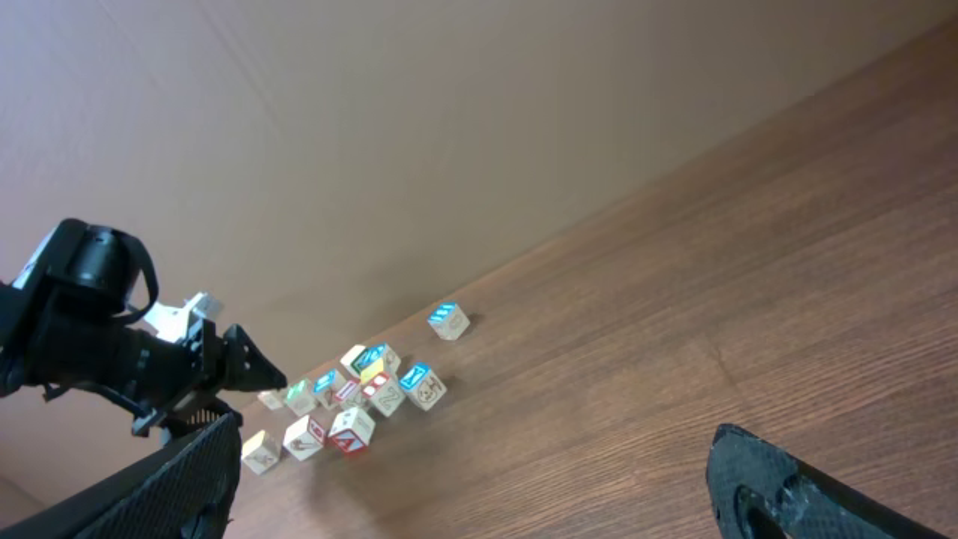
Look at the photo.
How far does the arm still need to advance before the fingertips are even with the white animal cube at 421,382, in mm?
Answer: Along where the gripper points, the separation between its tips and the white animal cube at 421,382 is 301 mm.
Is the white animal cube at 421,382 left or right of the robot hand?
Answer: To line up with the white animal cube at 421,382, the gripper must shift left.
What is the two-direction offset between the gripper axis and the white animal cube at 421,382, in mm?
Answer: The sideways and vertical offset from the gripper's axis to the white animal cube at 421,382 is 52 mm to the left and 217 mm down.
